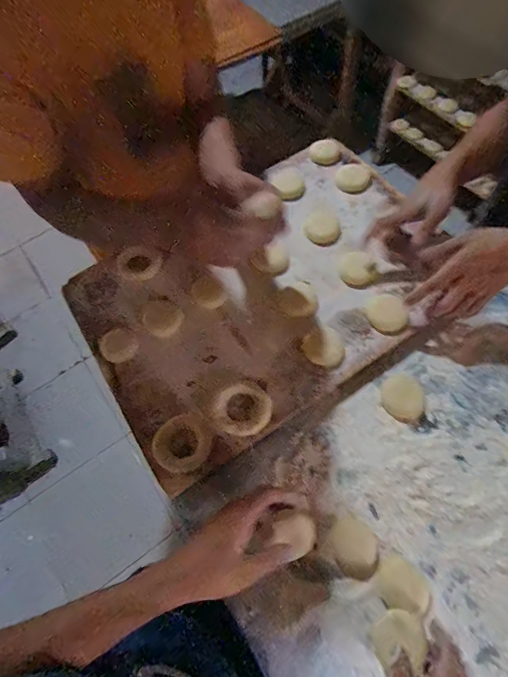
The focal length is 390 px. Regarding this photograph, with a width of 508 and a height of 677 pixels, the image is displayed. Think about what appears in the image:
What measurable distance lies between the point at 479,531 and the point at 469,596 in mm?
74

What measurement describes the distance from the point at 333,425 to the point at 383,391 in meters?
0.089

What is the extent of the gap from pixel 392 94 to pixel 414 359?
1.678m

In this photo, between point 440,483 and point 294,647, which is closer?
point 294,647

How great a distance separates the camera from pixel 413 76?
1626 mm

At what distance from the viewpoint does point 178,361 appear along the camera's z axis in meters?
0.591

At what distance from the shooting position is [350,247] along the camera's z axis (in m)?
0.676

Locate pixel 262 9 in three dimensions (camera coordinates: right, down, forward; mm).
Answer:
(22, -869, 1027)

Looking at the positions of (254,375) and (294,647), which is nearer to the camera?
(294,647)

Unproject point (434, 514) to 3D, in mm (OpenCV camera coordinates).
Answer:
(231, 225, 497)

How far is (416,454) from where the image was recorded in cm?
52.9

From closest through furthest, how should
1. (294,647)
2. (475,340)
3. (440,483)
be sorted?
(294,647)
(440,483)
(475,340)

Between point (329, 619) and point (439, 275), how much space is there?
467 millimetres

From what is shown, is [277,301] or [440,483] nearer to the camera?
[440,483]

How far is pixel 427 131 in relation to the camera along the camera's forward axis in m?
1.826

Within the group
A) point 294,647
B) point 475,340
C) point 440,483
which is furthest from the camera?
point 475,340

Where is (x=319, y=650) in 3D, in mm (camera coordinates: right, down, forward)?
(76, 360, 449)

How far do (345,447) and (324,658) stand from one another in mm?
241

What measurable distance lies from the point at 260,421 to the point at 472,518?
293 mm

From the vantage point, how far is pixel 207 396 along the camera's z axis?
56.7 centimetres

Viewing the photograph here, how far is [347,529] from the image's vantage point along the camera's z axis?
494 millimetres

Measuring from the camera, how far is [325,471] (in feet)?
1.753

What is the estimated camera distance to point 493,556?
1.549 ft
